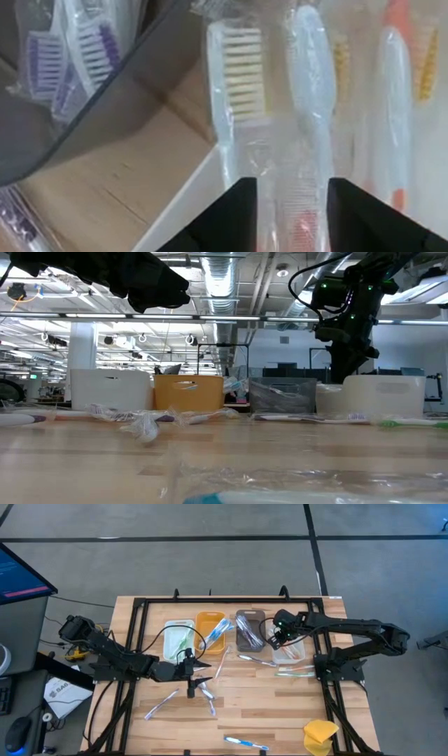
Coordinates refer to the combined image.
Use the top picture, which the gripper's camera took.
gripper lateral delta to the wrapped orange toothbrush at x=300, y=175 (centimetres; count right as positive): +0.3
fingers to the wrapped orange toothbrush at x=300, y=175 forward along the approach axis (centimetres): 1.5
